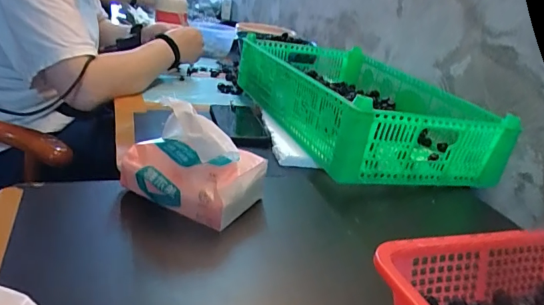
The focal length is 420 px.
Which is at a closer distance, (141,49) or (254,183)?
(254,183)

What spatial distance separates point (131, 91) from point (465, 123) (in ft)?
1.897

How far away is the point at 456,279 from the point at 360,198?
0.708ft

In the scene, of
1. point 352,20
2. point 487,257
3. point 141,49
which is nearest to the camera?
point 487,257

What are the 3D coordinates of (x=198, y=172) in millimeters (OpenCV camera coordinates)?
(-76, 21, 437)

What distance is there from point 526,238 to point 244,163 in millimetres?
274

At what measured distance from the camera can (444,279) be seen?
344 millimetres

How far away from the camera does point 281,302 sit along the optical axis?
1.170 feet

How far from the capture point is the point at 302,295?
14.53 inches

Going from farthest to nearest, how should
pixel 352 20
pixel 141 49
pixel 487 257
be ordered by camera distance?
pixel 352 20, pixel 141 49, pixel 487 257

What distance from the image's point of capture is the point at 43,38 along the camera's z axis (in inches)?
26.39

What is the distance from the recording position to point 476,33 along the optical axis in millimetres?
745

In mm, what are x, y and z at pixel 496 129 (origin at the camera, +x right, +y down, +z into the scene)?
(319, -33, 604)

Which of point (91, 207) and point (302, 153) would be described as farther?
point (302, 153)

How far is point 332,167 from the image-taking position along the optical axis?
0.561 m

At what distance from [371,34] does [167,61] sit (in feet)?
1.625

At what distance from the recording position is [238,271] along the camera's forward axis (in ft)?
1.255

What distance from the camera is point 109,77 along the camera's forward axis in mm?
767

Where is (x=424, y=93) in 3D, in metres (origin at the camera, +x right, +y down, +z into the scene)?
(0.290, -0.111, 0.805)

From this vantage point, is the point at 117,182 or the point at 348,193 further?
the point at 348,193

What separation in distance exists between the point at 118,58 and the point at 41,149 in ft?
0.684

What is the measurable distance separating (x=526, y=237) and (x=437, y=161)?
0.242m

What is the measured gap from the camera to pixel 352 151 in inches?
21.49
